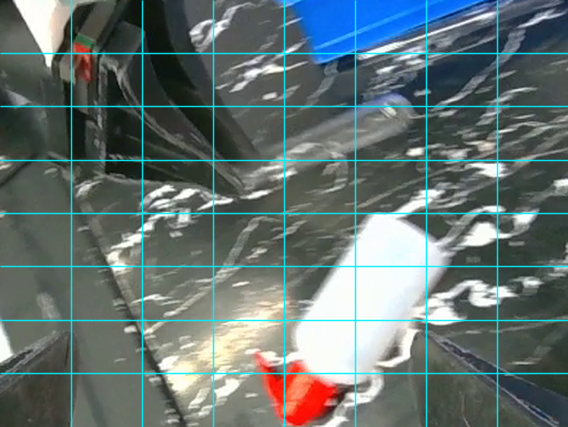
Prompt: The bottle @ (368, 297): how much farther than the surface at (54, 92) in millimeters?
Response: approximately 115 mm

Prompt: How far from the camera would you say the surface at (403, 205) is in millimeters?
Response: approximately 427 mm

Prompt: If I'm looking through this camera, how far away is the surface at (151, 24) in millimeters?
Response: approximately 261 mm

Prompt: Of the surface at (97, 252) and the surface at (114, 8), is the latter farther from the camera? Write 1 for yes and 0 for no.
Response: 0

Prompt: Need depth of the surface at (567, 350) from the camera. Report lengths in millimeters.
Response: approximately 360 mm

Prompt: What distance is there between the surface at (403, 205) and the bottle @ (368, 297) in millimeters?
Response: approximately 96 mm

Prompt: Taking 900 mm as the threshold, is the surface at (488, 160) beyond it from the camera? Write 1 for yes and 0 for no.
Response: 0

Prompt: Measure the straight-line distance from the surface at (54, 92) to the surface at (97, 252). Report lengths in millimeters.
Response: approximately 284 mm

